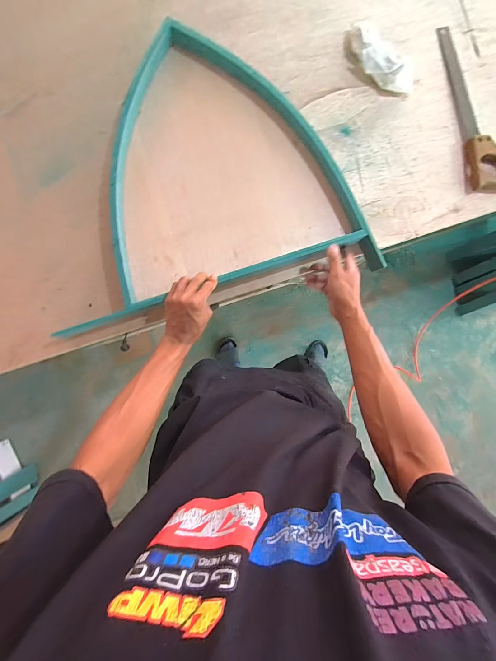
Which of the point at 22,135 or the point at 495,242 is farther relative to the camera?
the point at 495,242

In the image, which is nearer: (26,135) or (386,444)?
(386,444)

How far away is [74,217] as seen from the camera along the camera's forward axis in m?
0.562

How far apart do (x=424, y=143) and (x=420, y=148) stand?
13 millimetres

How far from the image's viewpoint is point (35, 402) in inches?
50.39

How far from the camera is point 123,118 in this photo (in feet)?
1.744

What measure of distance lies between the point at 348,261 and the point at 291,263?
0.112 m

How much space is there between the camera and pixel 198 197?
568 millimetres

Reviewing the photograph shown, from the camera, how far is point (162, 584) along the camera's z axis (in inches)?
7.15

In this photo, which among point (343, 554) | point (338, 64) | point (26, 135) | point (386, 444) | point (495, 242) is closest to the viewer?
point (343, 554)

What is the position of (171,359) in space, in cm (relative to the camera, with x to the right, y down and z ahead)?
(-12.8, 4.9, 47.3)

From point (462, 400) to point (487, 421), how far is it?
16.4cm

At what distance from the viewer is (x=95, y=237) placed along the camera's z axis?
56.9 cm

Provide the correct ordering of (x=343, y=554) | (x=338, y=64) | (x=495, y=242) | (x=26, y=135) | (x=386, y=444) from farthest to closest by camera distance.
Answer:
(x=495, y=242) → (x=338, y=64) → (x=26, y=135) → (x=386, y=444) → (x=343, y=554)

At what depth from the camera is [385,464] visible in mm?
394

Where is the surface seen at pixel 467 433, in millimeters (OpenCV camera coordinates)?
(1124, 528, 1451)

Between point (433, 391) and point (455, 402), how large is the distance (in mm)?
133

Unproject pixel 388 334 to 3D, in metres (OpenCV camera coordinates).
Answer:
(0.741, 0.020, 1.499)

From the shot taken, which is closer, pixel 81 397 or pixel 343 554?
pixel 343 554

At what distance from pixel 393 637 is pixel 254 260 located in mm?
531

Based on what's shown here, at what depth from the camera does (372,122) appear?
0.618 metres

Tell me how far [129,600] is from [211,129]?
27.17 inches

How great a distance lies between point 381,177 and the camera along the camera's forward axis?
0.621m
